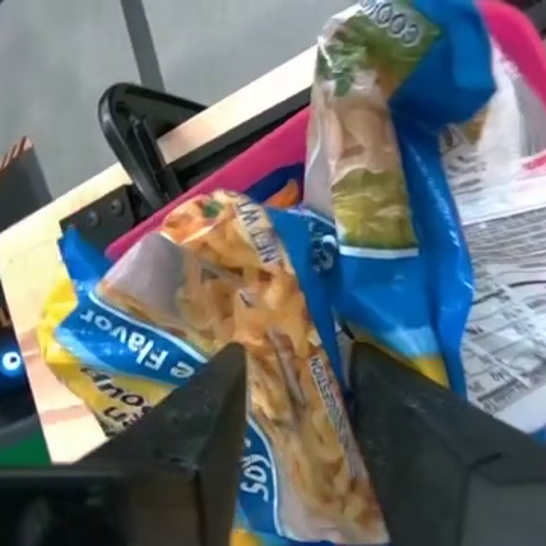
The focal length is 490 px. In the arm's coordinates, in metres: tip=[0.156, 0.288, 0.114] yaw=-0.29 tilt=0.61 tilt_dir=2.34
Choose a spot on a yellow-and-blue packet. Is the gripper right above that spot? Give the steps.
Yellow-and-blue packet: pixel (251, 349)
Where the gripper would land: (299, 363)
Gap right in the image ~ -0.007 m
Gap up in the image ~ 0.004 m
Image right, in the arm's axes = (cos(yaw), sin(yaw)) = (cos(-0.29), sin(-0.29)) = (0.958, -0.286)
Image up, in the arm's axes = (-sin(yaw), cos(yaw)) = (0.286, 0.958)
Move = gap right * image right + gap up * image up = -0.007 * (0.958, -0.286) + 0.004 * (0.286, 0.958) = (-0.006, 0.006) m
Goal = tip + move = (0.156, 0.288) + (-0.006, 0.006) = (0.150, 0.294) m
Length of the move = sqrt((-0.006)**2 + 0.006**2) = 0.008 m
Lined up (within 0.02 m)? 0.008 < 0.02, so yes
